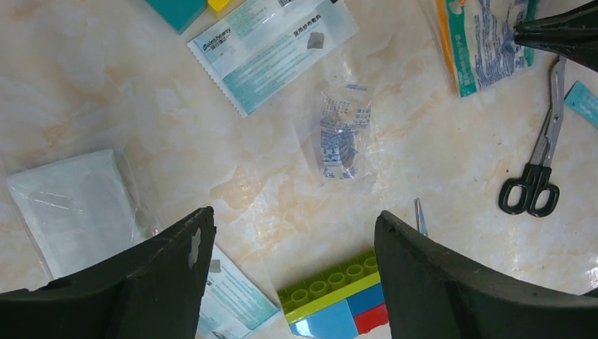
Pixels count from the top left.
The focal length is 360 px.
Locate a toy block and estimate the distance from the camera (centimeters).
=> <336, 298>, 26.9 cm
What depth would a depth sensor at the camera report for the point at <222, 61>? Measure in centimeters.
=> It's 23.7 cm away.
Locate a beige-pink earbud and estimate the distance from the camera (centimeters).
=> I don't see the beige-pink earbud anywhere in the frame.
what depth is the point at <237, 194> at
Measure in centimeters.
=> Roughly 26.3 cm from the viewpoint.
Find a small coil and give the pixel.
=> I don't see any small coil in this image.
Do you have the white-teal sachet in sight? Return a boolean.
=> true
